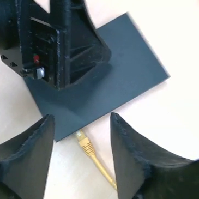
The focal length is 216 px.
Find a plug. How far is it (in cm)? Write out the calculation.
Pixel: (86, 146)
Edge pixels: (78, 131), (111, 185)
Size in the image = √((111 - 78)² + (185 - 131)²) = 63 px
Real size ≈ 7.8 cm
Distance = focal length × real size / size in the image = 216 × 7.8 / 63 = 26.7 cm
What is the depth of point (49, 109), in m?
0.262
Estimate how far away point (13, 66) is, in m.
0.185
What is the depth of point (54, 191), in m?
0.269
